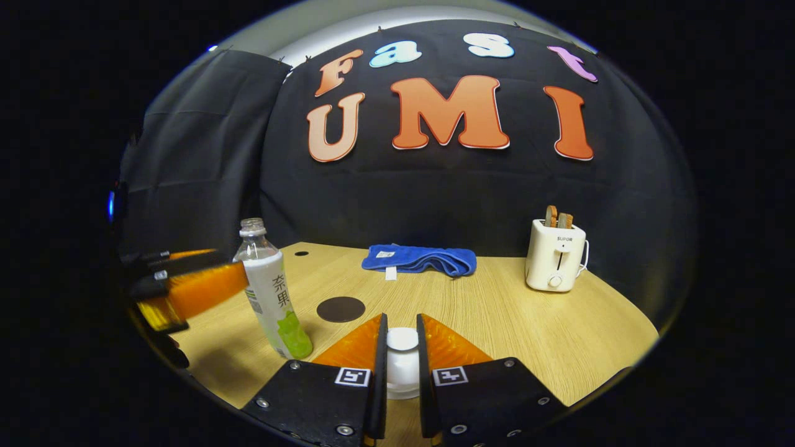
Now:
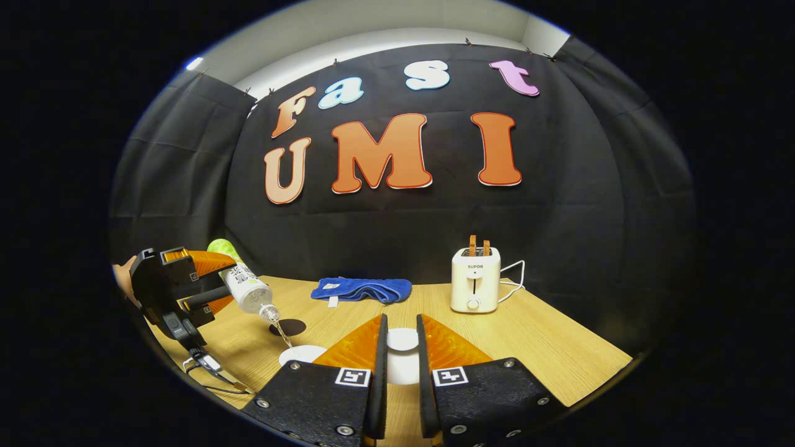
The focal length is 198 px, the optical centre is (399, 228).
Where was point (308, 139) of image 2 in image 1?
[361, 94]
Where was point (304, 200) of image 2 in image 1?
[356, 157]
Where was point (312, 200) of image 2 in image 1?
[366, 157]
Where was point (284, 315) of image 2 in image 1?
[334, 292]
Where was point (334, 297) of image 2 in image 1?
[391, 267]
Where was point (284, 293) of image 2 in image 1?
[327, 263]
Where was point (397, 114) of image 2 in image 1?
[465, 75]
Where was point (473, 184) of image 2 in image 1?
[549, 153]
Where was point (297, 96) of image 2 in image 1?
[342, 58]
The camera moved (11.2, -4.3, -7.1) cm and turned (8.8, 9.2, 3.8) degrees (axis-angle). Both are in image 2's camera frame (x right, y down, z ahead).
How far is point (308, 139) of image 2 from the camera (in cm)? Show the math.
In image 1: (361, 94)
Lens distortion: too large to triangulate
Estimated depth ≈ 71.3 cm
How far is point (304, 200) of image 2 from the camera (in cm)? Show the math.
In image 1: (356, 157)
Lens distortion: too large to triangulate
Estimated depth ≈ 72.6 cm
